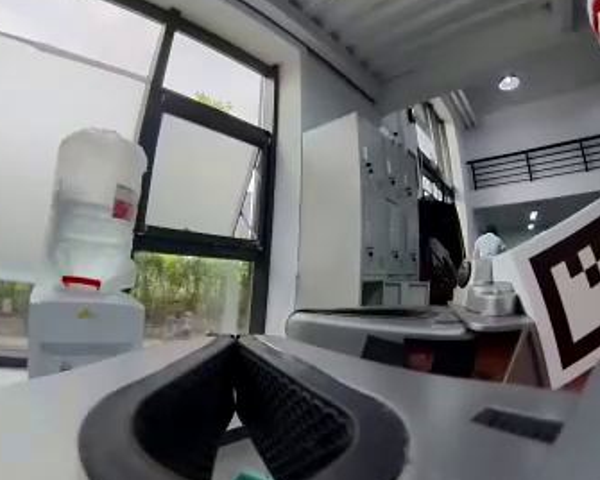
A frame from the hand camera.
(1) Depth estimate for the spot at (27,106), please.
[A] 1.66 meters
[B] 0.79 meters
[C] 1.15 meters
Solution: B
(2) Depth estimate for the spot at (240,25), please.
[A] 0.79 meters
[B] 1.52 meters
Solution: B
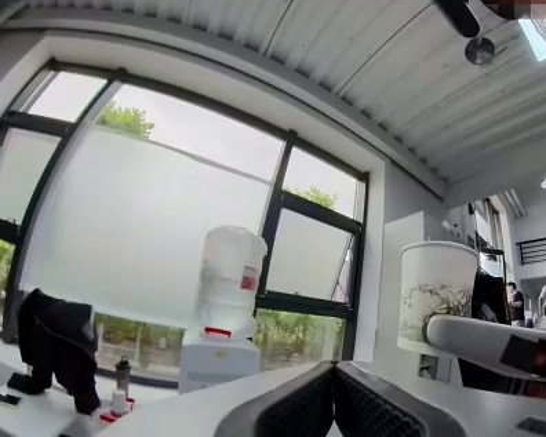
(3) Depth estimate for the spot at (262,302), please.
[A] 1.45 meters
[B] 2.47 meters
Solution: A
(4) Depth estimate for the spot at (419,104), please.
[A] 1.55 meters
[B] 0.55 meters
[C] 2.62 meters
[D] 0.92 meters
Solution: A
